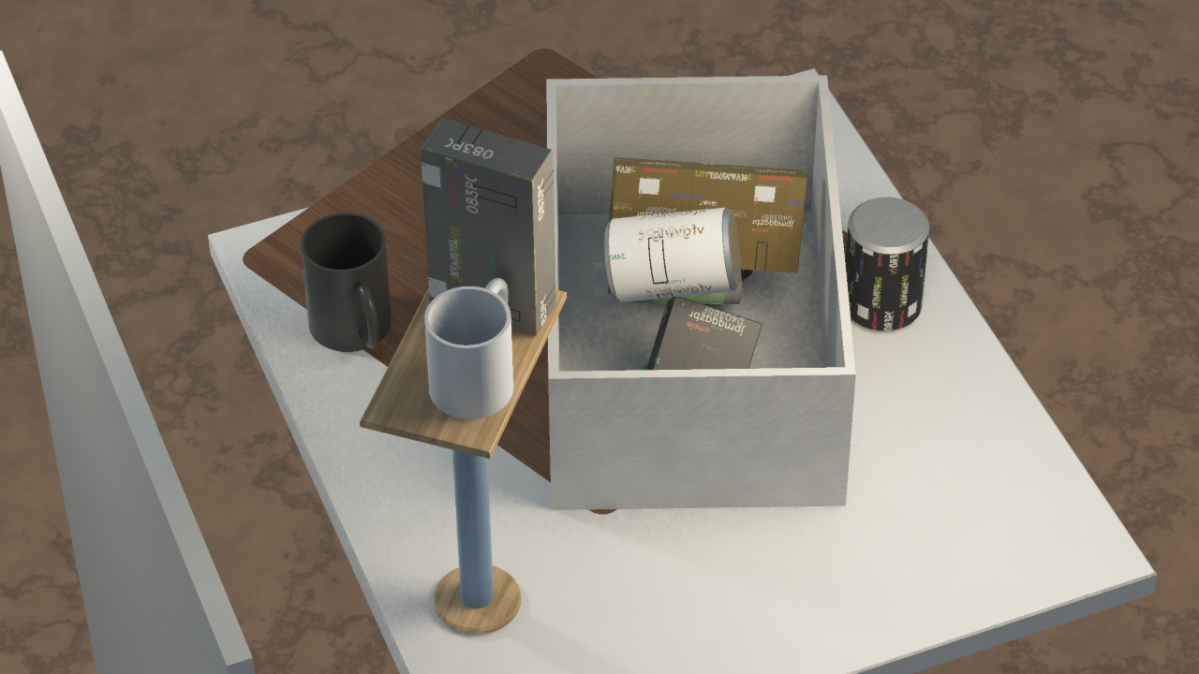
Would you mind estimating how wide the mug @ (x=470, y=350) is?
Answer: 6 centimeters
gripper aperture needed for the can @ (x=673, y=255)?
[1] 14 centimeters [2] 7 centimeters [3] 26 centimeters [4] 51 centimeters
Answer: 2
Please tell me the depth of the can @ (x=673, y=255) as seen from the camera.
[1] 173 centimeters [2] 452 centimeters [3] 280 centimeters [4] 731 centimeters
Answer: 3
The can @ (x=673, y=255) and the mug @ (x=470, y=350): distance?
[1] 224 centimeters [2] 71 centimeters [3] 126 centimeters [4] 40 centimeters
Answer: 4
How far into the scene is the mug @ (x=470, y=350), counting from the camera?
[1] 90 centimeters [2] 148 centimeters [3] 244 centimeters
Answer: 3
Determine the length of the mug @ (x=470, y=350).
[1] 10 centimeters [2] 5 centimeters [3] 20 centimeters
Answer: 1
